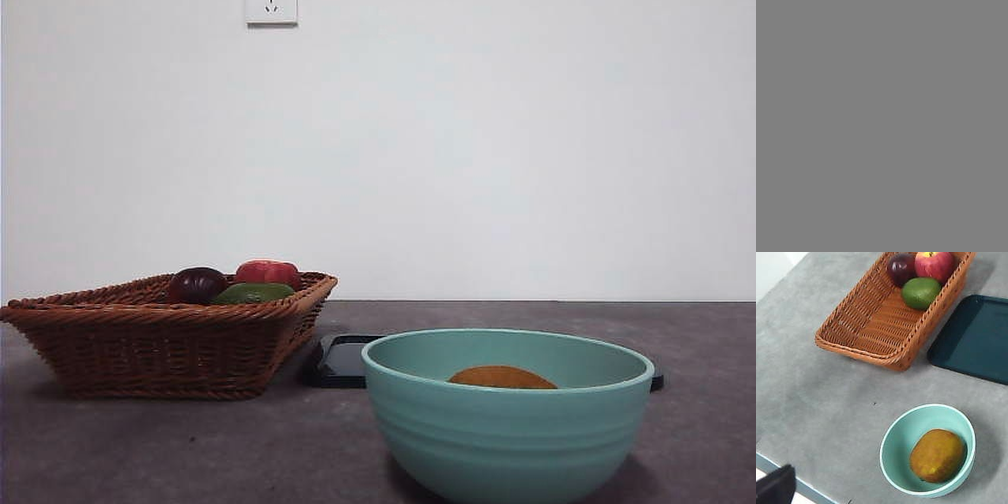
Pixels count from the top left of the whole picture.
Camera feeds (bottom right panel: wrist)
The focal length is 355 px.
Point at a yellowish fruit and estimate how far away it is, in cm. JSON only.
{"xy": [937, 455], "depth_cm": 42.5}
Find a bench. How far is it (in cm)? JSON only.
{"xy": [810, 399], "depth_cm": 61.3}
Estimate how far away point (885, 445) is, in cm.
44.6
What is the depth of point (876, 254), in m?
0.828
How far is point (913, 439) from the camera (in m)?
0.477
